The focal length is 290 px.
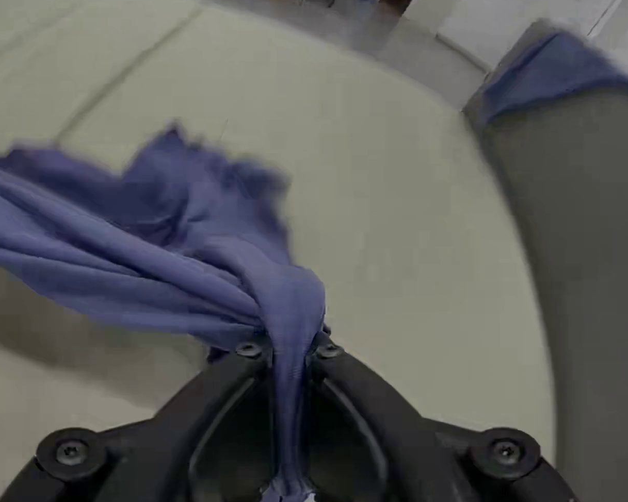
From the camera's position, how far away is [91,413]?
17.7 cm

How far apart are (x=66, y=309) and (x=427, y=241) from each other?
1.585ft

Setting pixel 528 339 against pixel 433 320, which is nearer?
pixel 433 320

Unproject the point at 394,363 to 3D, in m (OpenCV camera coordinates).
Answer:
(0.096, 0.133, 0.327)

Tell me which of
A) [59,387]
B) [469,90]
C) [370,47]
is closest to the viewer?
[59,387]

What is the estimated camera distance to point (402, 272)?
0.399 meters

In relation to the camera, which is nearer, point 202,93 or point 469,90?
point 202,93

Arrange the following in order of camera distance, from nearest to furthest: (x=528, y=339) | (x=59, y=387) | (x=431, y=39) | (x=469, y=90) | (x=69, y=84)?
(x=59, y=387)
(x=69, y=84)
(x=528, y=339)
(x=469, y=90)
(x=431, y=39)

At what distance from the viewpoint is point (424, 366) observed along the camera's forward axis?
34.2 centimetres

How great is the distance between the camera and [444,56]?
14.214 ft

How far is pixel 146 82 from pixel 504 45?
8.127 meters

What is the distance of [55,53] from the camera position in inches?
12.05

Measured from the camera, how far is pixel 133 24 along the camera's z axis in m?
0.430

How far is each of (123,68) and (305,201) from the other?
0.396 meters

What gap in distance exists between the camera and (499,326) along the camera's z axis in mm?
439

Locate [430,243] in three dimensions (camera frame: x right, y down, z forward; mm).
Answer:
(189, -9, 455)

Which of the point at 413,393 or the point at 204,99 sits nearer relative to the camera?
the point at 413,393

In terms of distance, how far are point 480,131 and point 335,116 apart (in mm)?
583

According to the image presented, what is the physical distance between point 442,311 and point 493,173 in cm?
56.7

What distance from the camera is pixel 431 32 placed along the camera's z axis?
16.739 feet

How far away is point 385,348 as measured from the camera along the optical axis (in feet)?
1.087

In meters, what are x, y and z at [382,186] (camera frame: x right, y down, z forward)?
(0.116, -0.106, 0.475)

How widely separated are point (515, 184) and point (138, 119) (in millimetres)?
846
